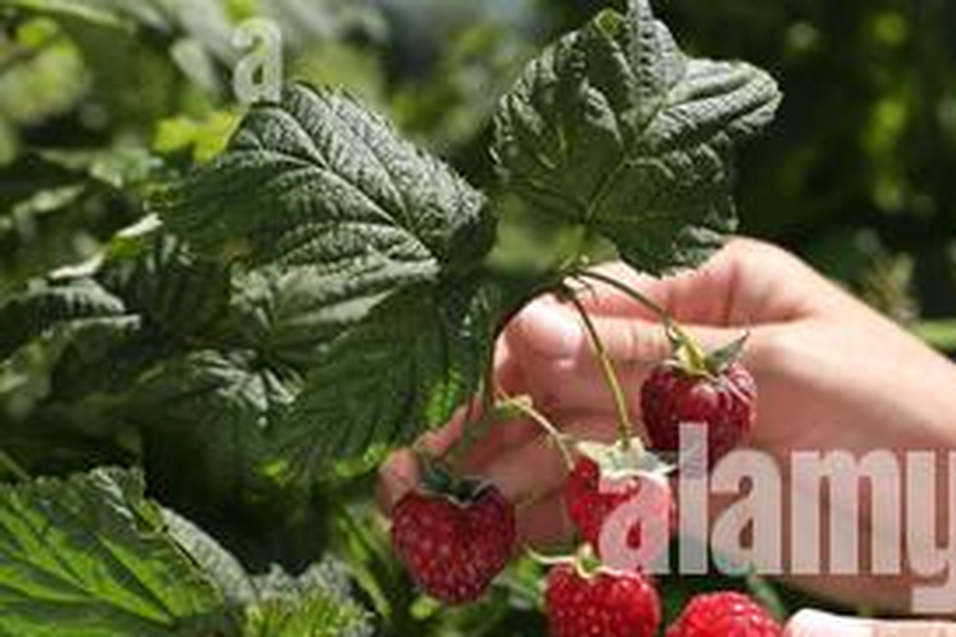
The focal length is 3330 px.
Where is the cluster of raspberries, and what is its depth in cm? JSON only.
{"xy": [628, 596], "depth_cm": 54.8}
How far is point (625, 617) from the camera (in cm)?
54.7
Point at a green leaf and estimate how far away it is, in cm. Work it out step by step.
Location: (330, 197)
Edge pixels: (159, 194), (492, 218)
Size in the image = √((492 - 159)² + (218 - 194)²) = 334 px
Physical size ≈ 5.2 cm
Distance = focal length × physical size / size in the image = 3330 × 5.2 / 334 = 51.8 cm
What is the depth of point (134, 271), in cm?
58.8
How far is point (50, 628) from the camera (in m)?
0.526
